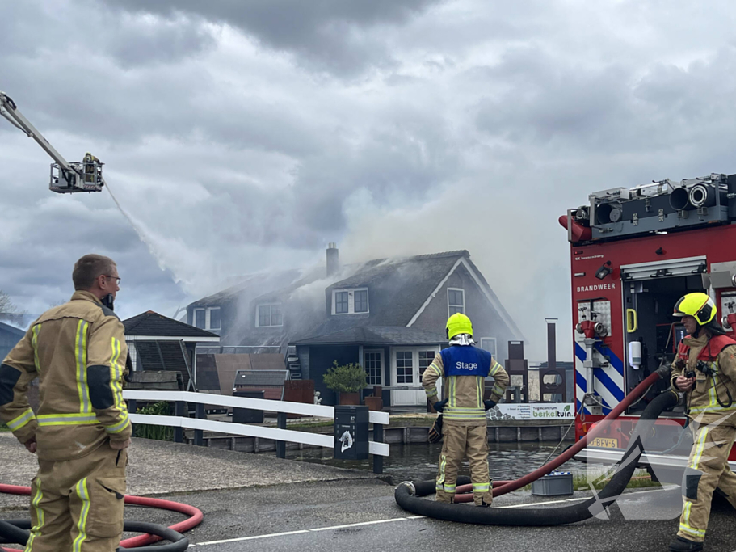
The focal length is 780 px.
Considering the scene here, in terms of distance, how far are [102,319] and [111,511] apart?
0.98 meters

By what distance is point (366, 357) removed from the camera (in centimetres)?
2847

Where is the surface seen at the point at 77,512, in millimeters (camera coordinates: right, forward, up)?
(-1462, 3897, -1190)

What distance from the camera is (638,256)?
7.85 meters

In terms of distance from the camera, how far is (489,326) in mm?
33195

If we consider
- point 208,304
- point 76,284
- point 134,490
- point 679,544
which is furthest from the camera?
point 208,304

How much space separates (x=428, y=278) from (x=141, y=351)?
1417cm

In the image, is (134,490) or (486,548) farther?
(134,490)

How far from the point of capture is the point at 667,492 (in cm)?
862

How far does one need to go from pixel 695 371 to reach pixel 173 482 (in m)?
6.31

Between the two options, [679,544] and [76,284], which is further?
[679,544]

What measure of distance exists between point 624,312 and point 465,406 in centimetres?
197

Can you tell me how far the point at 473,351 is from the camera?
760 centimetres

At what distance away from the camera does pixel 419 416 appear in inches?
916

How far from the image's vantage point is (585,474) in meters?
12.0

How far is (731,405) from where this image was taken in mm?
5876

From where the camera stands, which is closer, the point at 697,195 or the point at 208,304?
the point at 697,195

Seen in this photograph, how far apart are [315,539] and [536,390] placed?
87.7 ft

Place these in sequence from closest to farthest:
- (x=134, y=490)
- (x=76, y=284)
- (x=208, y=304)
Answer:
(x=76, y=284) → (x=134, y=490) → (x=208, y=304)

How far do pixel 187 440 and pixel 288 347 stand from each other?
673 inches

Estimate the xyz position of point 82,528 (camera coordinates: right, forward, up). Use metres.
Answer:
(-1.42, 3.85, -1.25)

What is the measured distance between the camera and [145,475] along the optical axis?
982 centimetres

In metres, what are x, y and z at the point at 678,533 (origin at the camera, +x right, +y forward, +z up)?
(2.22, 5.60, -1.84)
